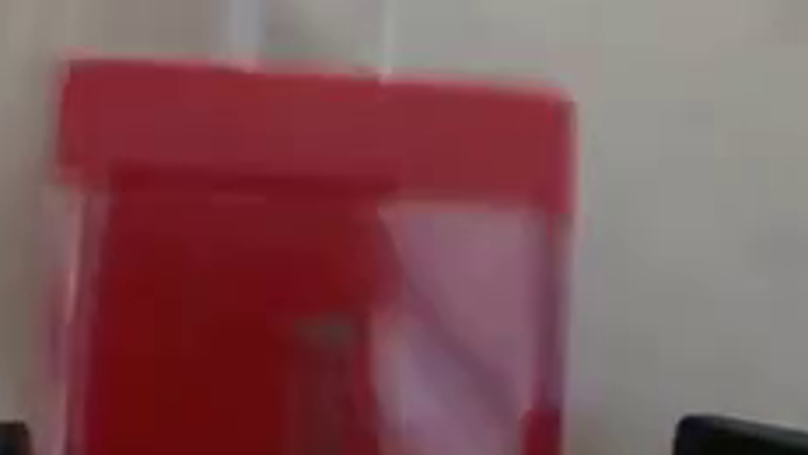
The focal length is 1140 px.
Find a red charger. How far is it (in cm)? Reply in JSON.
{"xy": [302, 411], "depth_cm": 9.2}
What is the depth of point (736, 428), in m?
0.097
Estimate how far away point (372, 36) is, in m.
0.123
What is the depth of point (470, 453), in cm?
9.2
